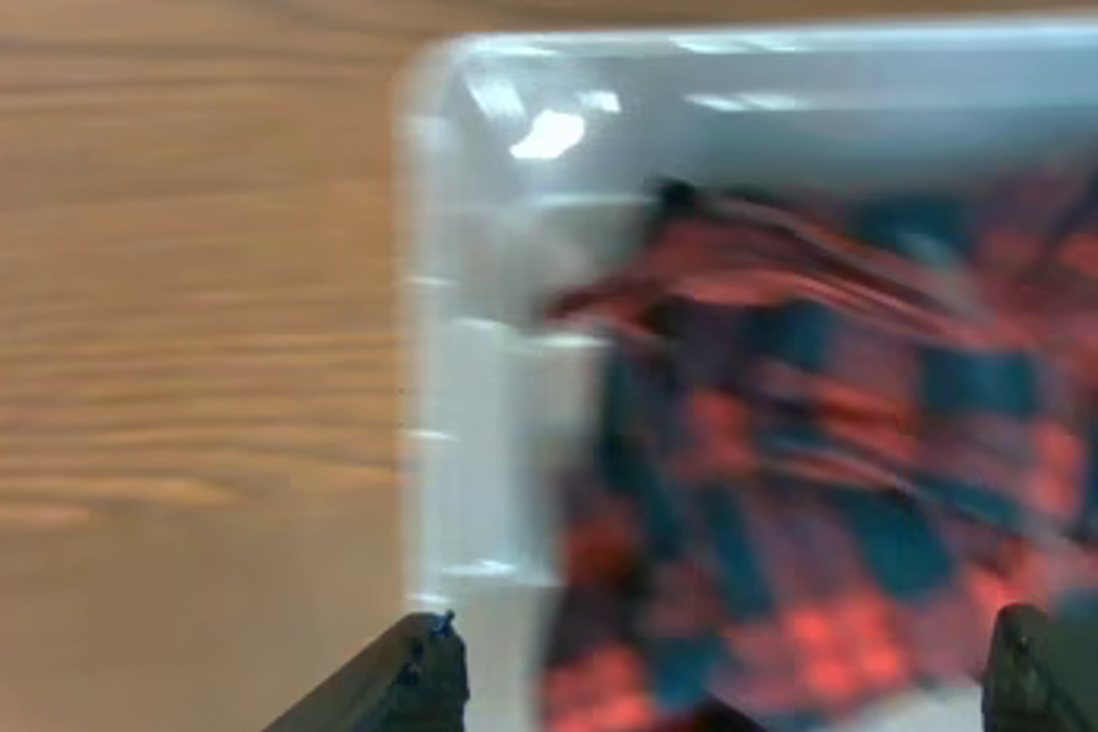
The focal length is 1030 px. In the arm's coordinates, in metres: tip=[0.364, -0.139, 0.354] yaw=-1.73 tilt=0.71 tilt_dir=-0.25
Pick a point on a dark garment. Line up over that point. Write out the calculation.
Dark garment: pixel (1033, 389)
Going straight down, the gripper lands at: (632, 589)
Gap right in the picture ≈ 0.135 m
Gap up in the picture ≈ 0.069 m
Picture right, in the arm's axes = (cos(yaw), sin(yaw)) = (cos(-1.73), sin(-1.73)) = (-0.159, -0.987)
Picture up, in the arm's axes = (-sin(yaw), cos(yaw)) = (0.987, -0.159)
Move = gap right × picture right + gap up × picture up = 0.135 × (-0.159, -0.987) + 0.069 × (0.987, -0.159) = (0.047, -0.144) m
Goal = tip + move = (0.364, -0.139) + (0.047, -0.144) = (0.411, -0.283) m
Length of the move = √(0.047² + (-0.144)²) = 0.151 m
Lined up before the move (within 0.02 m)? 0.151 ≥ 0.02, so no
